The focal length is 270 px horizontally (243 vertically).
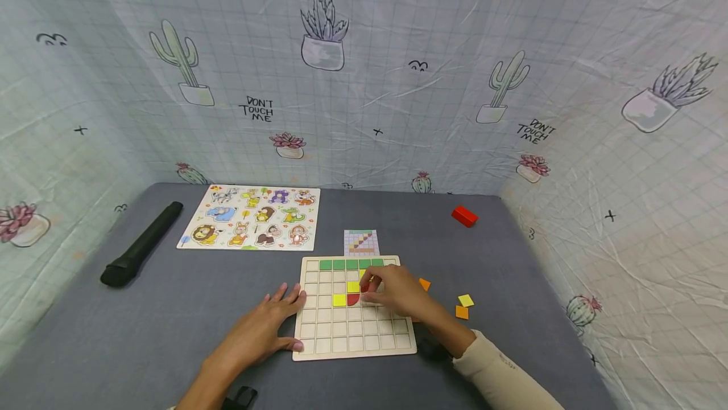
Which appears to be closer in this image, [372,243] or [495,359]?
[495,359]

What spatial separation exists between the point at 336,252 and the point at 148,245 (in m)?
0.409

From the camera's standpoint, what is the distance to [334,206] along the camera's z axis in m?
0.741

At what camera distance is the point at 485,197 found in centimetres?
83.0

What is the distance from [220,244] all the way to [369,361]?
422 mm

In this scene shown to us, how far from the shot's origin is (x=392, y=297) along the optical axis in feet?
1.494

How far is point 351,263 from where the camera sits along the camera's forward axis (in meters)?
0.608

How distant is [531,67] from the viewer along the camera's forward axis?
527 mm

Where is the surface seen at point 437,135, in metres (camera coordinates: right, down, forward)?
(0.170, -0.192, 0.645)

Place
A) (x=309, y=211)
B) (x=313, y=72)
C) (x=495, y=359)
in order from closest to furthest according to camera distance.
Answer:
(x=495, y=359), (x=313, y=72), (x=309, y=211)

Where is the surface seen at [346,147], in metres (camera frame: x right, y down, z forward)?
(-0.051, -0.163, 0.659)

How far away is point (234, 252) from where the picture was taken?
60.3 centimetres

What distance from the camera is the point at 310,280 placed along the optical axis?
0.569 meters

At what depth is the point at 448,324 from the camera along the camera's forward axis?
0.421 m

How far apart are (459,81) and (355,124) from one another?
236 mm

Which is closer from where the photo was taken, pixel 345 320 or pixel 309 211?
pixel 345 320

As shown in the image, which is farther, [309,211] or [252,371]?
[309,211]

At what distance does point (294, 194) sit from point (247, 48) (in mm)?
382

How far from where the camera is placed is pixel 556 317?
1.846 feet

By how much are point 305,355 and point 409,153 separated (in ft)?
1.766

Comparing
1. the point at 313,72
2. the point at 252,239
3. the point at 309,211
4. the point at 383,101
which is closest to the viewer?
the point at 313,72

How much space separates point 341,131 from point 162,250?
0.495 metres

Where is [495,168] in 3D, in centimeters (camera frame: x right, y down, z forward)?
(35.7, -11.9, 74.2)
